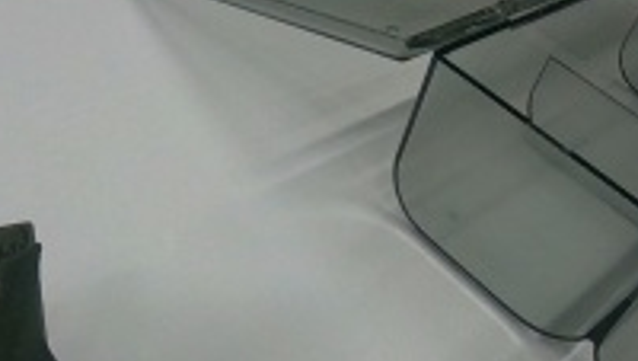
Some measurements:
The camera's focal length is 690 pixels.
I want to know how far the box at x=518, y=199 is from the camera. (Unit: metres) about 0.146 m
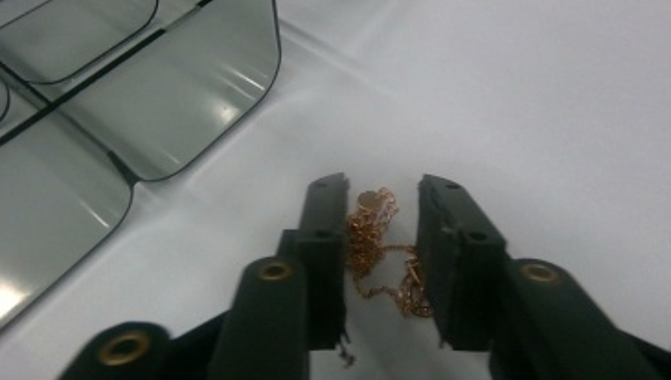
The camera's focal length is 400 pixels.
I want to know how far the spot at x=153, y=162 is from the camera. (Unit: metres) about 0.122 m
